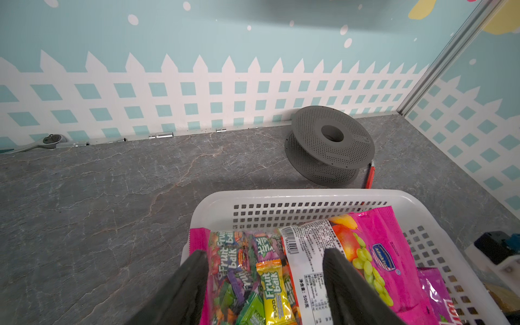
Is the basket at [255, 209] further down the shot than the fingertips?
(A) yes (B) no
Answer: (B) no
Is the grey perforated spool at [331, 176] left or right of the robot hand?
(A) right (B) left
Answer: (A) right
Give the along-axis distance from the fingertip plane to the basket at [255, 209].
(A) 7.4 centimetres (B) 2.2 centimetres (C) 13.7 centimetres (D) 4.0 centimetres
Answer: (C) 13.7 centimetres
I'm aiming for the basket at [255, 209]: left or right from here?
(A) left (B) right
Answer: (A) left
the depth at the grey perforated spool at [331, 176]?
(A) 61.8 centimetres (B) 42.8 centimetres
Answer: (B) 42.8 centimetres
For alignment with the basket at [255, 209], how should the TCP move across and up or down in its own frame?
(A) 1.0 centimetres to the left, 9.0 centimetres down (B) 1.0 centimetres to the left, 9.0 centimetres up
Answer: (A) 1.0 centimetres to the left, 9.0 centimetres down
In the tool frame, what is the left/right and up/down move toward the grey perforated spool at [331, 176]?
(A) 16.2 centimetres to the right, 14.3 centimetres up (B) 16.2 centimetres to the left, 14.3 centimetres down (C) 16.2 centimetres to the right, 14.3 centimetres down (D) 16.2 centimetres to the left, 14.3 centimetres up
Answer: (C) 16.2 centimetres to the right, 14.3 centimetres down
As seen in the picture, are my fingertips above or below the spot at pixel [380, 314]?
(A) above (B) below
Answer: (A) above
